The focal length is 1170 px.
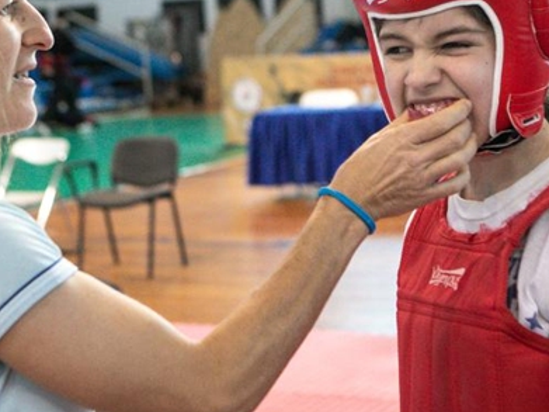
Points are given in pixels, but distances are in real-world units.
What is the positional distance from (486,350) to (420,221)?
0.27 m

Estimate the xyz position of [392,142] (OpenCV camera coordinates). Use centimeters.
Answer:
(14, -7, 134)

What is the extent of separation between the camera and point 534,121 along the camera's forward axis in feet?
4.75

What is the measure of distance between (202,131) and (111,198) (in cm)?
794

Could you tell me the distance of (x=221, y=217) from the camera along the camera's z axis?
860cm

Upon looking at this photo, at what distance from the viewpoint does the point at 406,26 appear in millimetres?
1428

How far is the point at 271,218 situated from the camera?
27.5 feet

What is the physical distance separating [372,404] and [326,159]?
4.74m

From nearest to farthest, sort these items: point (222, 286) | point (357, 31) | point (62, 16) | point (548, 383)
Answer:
point (548, 383), point (222, 286), point (357, 31), point (62, 16)

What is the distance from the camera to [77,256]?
289 inches

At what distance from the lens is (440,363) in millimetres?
1500

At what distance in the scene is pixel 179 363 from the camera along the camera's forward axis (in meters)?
1.23

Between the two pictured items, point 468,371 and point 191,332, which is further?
point 191,332

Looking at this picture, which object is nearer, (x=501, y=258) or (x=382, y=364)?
(x=501, y=258)

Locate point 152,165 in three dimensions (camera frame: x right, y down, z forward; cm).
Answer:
(-76, -25, 722)

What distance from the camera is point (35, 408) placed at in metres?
1.25

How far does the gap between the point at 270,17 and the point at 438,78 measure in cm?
1707

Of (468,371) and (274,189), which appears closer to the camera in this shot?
(468,371)

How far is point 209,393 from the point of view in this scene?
1.24 meters

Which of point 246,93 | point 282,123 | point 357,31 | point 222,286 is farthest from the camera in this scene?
point 357,31

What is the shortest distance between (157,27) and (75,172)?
8.63 m

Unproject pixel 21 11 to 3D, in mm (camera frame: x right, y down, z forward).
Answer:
(-299, -229, 1369)

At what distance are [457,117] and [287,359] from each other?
35 centimetres
